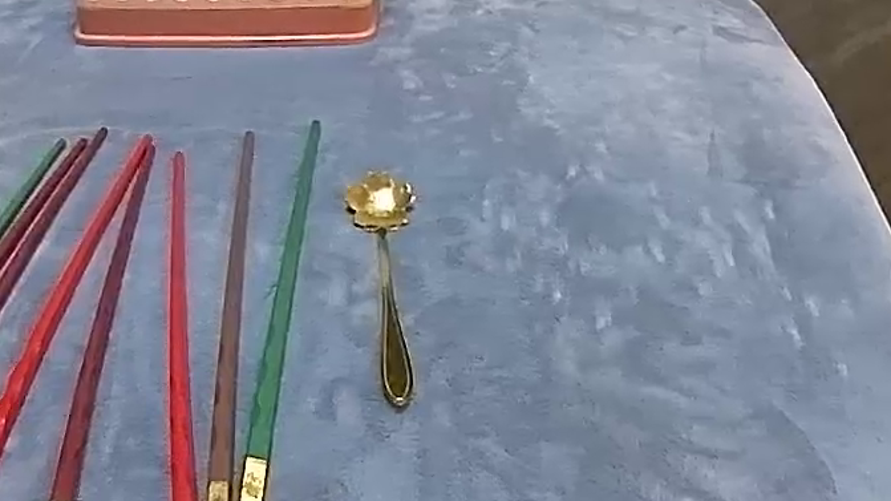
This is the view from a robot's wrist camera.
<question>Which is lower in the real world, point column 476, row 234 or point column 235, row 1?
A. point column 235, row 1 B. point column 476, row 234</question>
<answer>B</answer>
